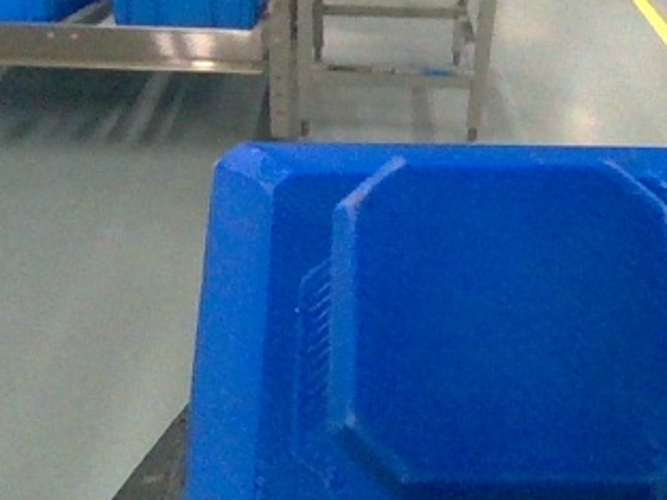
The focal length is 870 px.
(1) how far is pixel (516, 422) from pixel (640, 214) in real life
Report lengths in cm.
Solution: 2.0 centimeters.
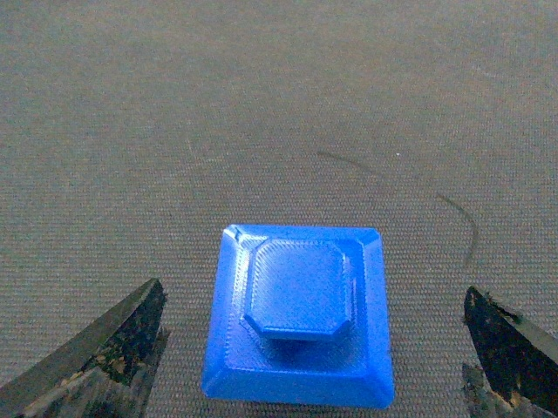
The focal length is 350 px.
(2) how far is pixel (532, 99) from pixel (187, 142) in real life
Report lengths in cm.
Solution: 21.9 centimeters.
